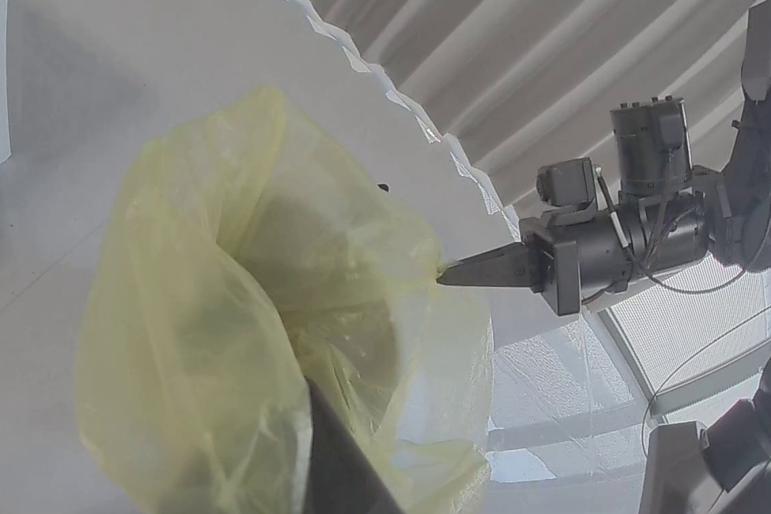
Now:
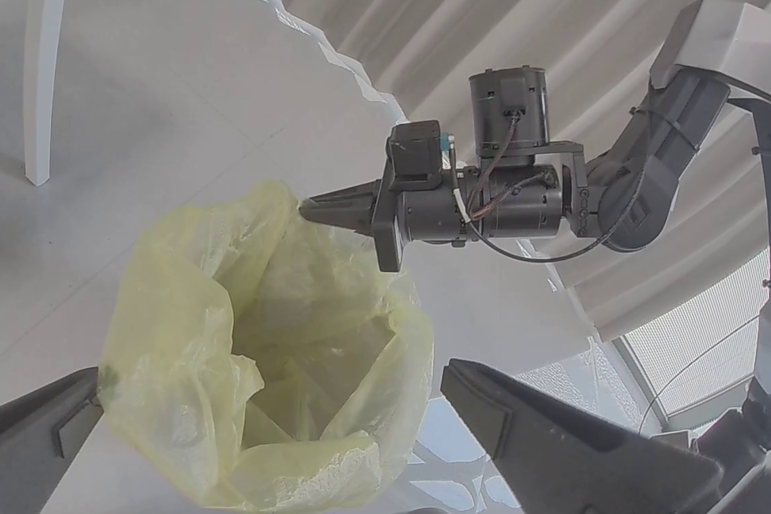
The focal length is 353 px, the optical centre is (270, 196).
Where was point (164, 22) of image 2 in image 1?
out of view
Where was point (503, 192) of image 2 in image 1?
moved
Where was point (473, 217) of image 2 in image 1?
moved
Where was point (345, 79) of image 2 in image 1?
[331, 49]
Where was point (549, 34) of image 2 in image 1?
[544, 6]
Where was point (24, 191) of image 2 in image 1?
out of view
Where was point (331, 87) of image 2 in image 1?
[316, 58]
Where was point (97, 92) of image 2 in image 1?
[65, 63]
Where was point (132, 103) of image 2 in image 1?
[103, 73]
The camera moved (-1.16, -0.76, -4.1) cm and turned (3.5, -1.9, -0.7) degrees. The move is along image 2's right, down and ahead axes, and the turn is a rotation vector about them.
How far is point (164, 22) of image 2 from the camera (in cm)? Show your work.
Same point in image 1: out of view, so can't triangulate
Depth ~ 85.2 cm
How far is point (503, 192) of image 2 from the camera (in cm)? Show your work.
Same point in image 1: it moved, so can't triangulate
Depth ~ 22.7 cm
